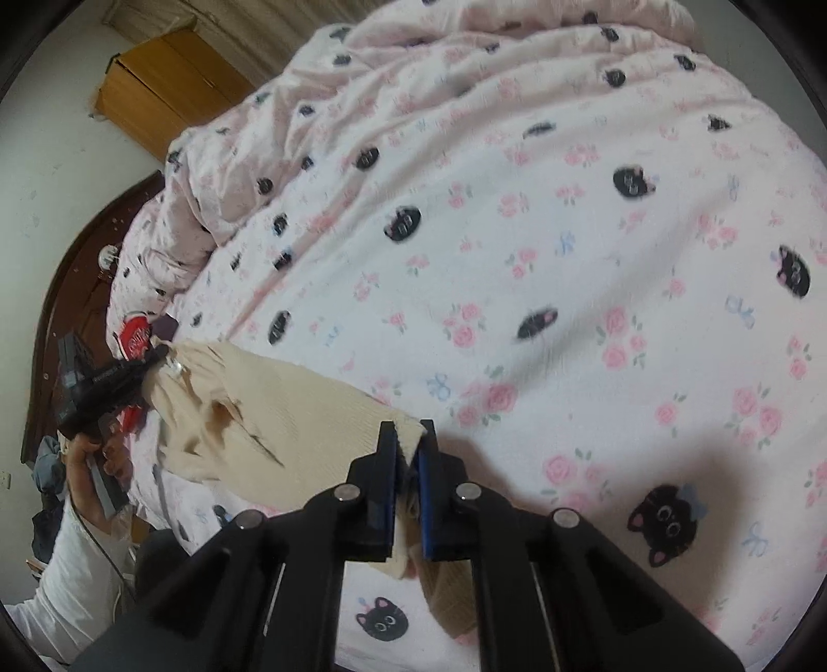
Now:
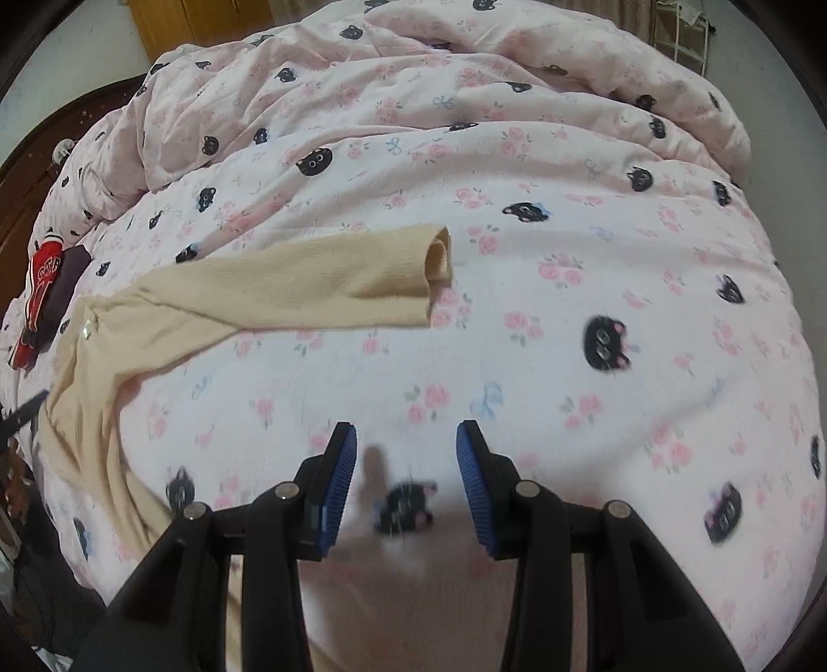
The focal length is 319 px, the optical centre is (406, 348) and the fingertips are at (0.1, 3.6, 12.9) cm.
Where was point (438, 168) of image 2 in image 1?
[462, 127]
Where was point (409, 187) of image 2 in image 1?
[448, 148]
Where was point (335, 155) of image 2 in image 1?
[380, 149]
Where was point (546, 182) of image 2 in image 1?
[545, 107]
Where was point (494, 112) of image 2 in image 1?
[483, 73]
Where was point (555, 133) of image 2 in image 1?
[534, 69]
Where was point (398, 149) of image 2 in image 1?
[426, 125]
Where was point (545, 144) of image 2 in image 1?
[531, 80]
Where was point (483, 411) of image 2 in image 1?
[564, 251]
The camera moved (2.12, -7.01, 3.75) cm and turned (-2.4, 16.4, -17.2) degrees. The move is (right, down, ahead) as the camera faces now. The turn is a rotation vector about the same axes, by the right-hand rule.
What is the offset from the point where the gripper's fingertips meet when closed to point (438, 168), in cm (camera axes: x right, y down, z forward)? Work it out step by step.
In image 1: (462, 127)
Lens distortion: too large to triangulate
Estimated depth ≈ 22.0 cm
Right of the camera ≈ 2.5 cm
Down from the camera ≈ -14.1 cm
From the fingertips = (right, down, depth) - fingertips = (2.5, -14.1, 22.0) - (0.1, 3.6, 12.9) = (2.4, -17.7, 9.1) cm
If I closed now, would that point be between the fingertips? no
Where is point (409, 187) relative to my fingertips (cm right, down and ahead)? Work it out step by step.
In image 1: (448, 148)
Lens distortion: too large to triangulate
Estimated depth ≈ 22.6 cm
Right of the camera ≈ 0.3 cm
Down from the camera ≈ -12.6 cm
From the fingertips = (right, down, depth) - fingertips = (0.3, -12.6, 22.6) - (0.1, 3.6, 12.9) = (0.2, -16.2, 9.7) cm
If I closed now, would that point be between the fingertips? no
